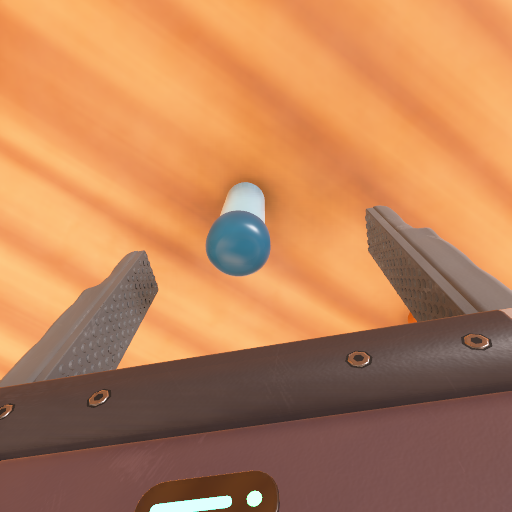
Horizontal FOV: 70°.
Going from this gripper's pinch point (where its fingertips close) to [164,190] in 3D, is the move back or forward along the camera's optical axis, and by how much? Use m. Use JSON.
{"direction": "forward", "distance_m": 0.022}

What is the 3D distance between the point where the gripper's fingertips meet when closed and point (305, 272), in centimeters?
5.3

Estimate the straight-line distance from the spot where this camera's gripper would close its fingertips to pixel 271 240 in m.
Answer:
0.035

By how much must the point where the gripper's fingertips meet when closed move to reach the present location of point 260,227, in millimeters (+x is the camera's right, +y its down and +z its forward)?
(1, -9, -44)

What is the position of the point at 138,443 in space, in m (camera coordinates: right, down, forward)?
(-0.019, 0.030, 0.059)

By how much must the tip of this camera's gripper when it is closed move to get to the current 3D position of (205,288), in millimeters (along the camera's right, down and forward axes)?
(-33, 23, 47)

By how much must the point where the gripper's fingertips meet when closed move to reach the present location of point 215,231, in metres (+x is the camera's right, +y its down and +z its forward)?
(-0.016, -0.007, -0.045)

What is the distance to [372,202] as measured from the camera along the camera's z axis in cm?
20.9

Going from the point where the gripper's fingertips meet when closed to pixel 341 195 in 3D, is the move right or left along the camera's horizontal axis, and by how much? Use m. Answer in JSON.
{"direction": "right", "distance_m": 0.048}

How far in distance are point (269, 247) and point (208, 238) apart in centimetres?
2.4

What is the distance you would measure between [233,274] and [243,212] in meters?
0.025

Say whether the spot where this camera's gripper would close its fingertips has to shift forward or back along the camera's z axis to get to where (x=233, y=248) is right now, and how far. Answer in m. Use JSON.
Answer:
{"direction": "back", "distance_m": 0.045}

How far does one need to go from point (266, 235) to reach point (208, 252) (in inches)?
0.94

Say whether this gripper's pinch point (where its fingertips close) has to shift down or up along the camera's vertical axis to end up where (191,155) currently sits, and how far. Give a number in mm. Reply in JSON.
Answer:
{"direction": "up", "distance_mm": 53}

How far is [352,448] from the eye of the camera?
5.0cm

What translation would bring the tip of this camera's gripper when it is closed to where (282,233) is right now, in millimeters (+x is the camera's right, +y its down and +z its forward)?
(15, -11, 32)

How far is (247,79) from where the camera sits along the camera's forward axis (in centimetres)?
18.4

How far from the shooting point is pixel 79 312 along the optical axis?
132 millimetres

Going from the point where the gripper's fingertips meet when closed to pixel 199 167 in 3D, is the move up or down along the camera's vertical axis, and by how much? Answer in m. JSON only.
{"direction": "up", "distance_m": 0.047}

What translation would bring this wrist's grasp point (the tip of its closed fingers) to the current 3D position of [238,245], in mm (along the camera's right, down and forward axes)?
(-7, -2, -46)
